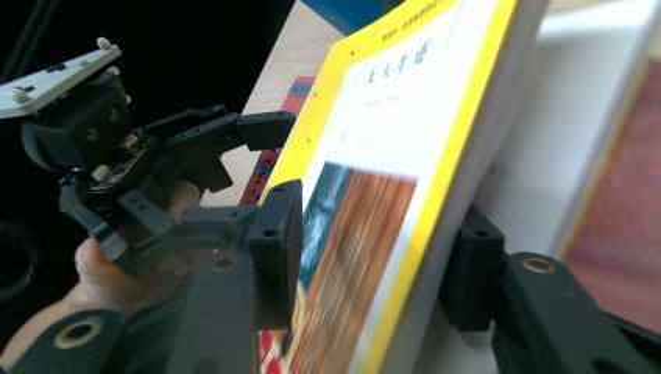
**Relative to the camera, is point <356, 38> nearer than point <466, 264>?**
No.

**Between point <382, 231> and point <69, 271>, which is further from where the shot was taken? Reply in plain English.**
Of the pair point <69, 271> and point <382, 231>, the one farther out is point <69, 271>.

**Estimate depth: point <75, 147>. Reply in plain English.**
In this image, the depth of point <75, 147> is roughly 17.3cm.

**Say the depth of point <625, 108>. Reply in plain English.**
Seen from the camera, point <625, 108> lies at a depth of 8.5cm.

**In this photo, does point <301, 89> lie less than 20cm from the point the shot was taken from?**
No.

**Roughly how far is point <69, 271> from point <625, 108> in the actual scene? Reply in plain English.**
The real-world distance between point <69, 271> and point <625, 108> is approximately 145.2cm.

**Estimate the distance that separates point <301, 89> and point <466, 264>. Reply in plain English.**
The distance of point <301, 89> from point <466, 264> is about 19.4cm.

